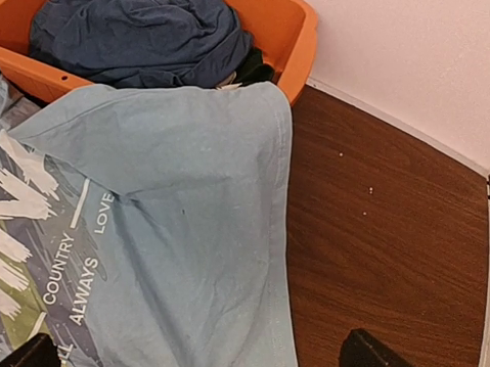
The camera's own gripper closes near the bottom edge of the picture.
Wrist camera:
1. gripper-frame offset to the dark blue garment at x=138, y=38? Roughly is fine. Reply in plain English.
Head 7 cm left, 8 cm up and 35 cm forward.
